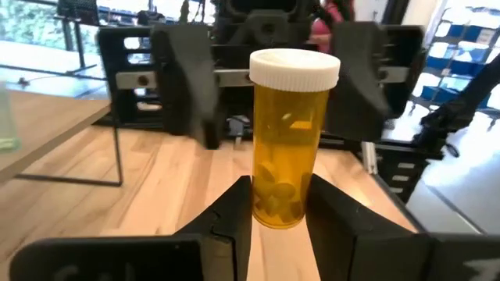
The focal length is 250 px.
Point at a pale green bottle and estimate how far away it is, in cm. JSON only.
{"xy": [9, 140], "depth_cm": 22.6}
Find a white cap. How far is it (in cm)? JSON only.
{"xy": [287, 69], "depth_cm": 6.4}
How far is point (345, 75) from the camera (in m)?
0.107
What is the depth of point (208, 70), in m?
0.108
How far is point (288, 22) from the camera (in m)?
0.156
